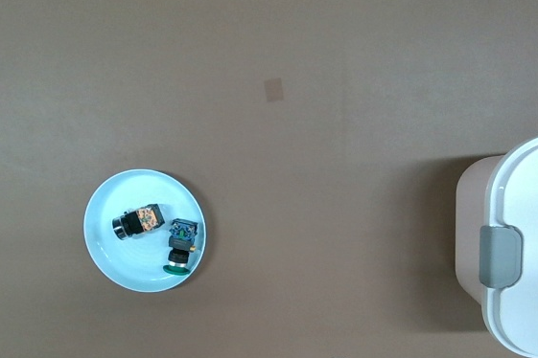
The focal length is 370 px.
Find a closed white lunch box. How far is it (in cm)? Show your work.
Pixel: (522, 243)
Edge pixels: (502, 156), (502, 344)
Size in pixels = 344 - 156 = 188 px
Actual size: about 19.7 cm
Depth = focal length * actual size / size in pixels = 370 * 19.7 / 188 = 38.8 cm
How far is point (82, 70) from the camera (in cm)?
53.5
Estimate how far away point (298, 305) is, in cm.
56.2
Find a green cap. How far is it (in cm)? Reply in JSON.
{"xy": [182, 244], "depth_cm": 53.3}
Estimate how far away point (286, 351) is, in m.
0.576
